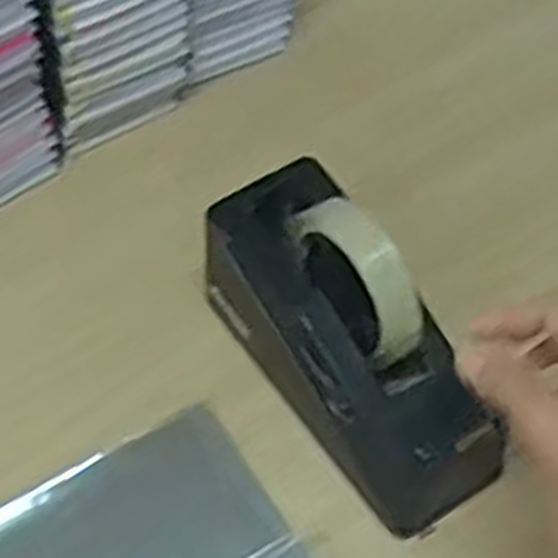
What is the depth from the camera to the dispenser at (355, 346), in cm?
58.0
